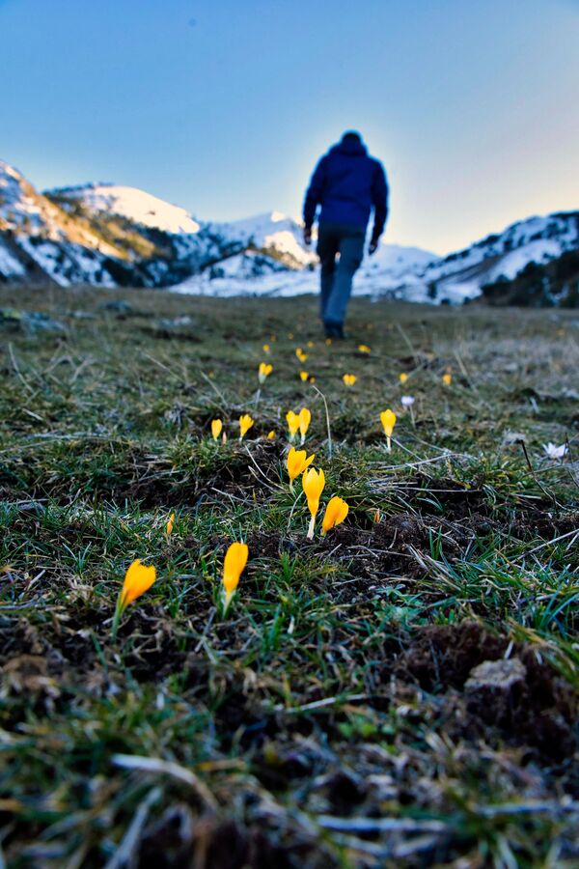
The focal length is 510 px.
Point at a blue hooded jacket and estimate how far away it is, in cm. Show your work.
Position in the image: (348, 187)
Edges: (347, 133), (348, 225)
Size in pixels = sqrt((348 - 347)^2 + (225 - 133)^2) = 92 px
True size ≈ 79.0 cm
Distance = focal length * true size / size in pixels = 510 * 79.0 / 92 = 437.9 cm
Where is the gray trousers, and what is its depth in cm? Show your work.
Position in the image: (339, 268)
Edges: (331, 323), (342, 224)
Size in pixels = sqrt((342 - 331)^2 + (323 - 224)^2) = 100 px
True size ≈ 85.9 cm
Distance = focal length * true size / size in pixels = 510 * 85.9 / 100 = 438.1 cm
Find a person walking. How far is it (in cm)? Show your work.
Position in the image: (344, 220)
Edges: (331, 336), (352, 131)
Size in pixels = sqrt((352 - 331)^2 + (336 - 131)^2) = 206 px
True size ≈ 177.3 cm
Distance = focal length * true size / size in pixels = 510 * 177.3 / 206 = 438.9 cm
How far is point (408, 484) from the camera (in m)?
1.596
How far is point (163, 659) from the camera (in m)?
1.201
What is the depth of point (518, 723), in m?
1.137
